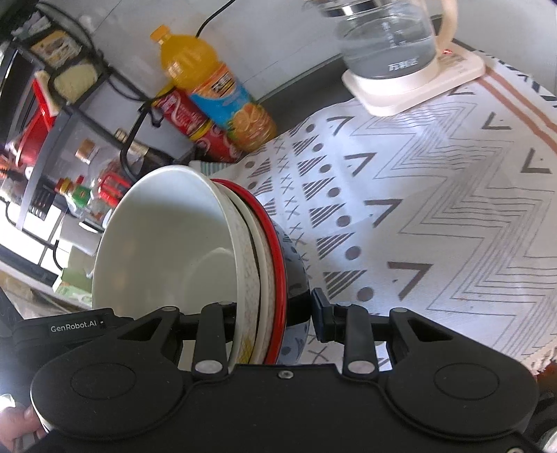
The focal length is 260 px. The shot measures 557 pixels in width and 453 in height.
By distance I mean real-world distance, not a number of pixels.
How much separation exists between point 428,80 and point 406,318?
13.85 inches

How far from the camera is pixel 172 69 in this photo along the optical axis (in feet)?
0.996

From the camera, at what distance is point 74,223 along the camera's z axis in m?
0.403

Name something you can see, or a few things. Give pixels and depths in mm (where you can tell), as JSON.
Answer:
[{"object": "patterned cloth", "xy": [435, 209], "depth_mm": 239}, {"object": "red cola bottle", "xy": [194, 129], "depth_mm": 415}, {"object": "orange juice bottle", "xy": [215, 87], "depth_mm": 338}, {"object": "glass electric kettle", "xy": [386, 38]}]

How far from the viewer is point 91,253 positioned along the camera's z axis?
436 mm

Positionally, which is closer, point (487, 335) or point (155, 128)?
point (487, 335)

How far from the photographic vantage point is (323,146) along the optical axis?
366 mm

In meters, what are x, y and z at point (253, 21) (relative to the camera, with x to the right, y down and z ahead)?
(-0.056, -0.351, 0.327)

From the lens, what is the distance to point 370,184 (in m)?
0.296

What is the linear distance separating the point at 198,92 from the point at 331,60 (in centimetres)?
25.2

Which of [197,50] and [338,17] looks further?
[197,50]

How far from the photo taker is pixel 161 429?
0.034 meters

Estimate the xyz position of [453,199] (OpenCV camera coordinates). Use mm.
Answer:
(176, -32, 230)

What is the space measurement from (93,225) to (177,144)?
0.251 metres

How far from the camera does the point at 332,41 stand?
1.238ft

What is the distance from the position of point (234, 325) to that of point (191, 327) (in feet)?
0.053

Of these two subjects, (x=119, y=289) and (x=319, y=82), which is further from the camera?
(x=319, y=82)

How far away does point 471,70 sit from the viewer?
0.252 meters
